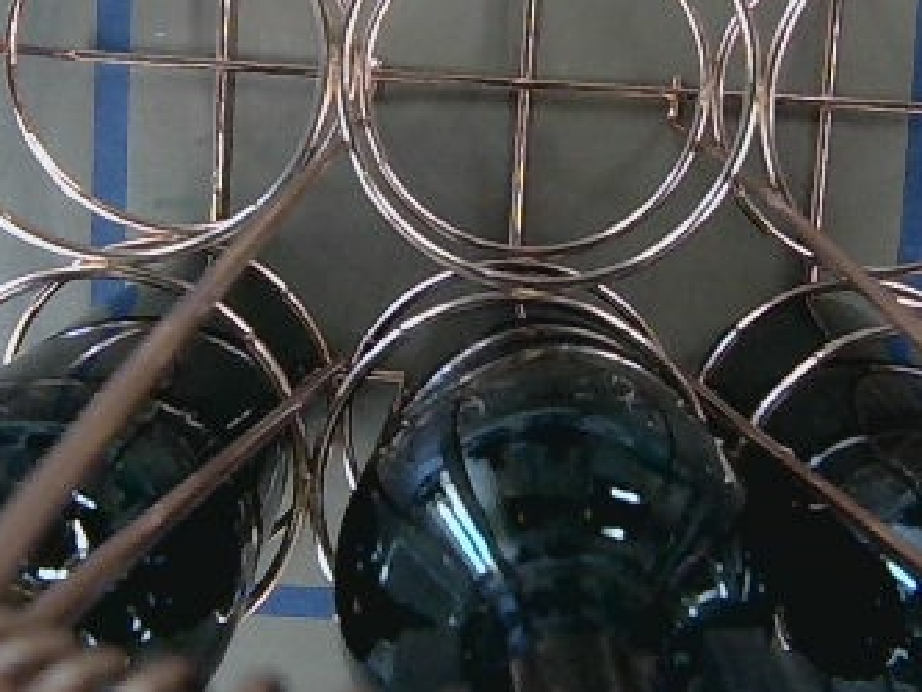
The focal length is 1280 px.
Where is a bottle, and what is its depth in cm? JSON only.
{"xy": [541, 554], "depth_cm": 17.5}
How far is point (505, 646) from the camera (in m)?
0.159
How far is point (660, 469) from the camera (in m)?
0.190
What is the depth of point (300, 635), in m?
0.392
